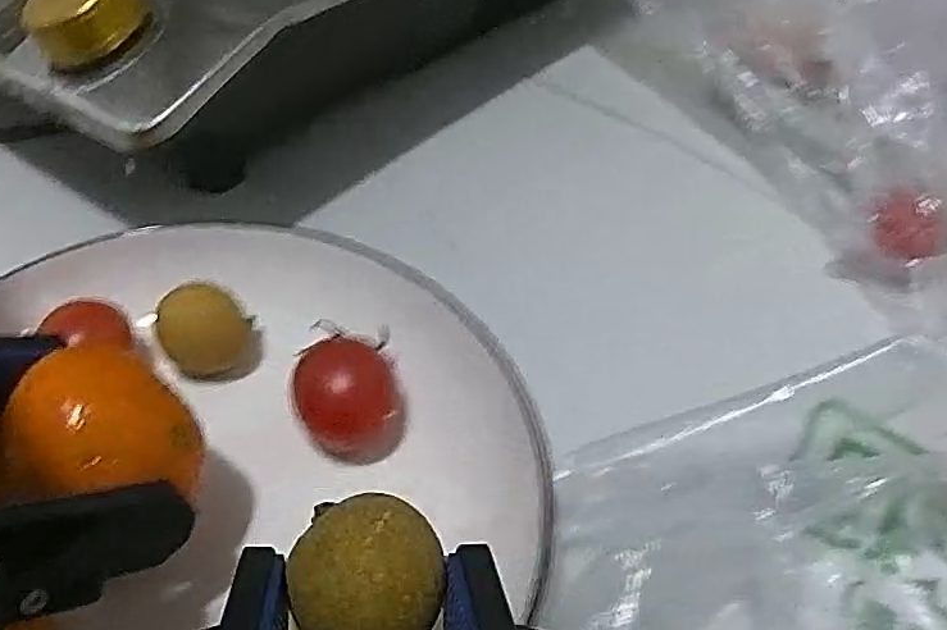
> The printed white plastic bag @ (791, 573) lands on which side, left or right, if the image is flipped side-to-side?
left
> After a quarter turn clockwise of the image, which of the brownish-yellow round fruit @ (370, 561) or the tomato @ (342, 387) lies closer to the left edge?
the brownish-yellow round fruit
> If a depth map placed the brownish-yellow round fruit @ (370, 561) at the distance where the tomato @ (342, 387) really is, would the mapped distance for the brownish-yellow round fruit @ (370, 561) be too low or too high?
too high
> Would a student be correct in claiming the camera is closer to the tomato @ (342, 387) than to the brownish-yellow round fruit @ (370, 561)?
no
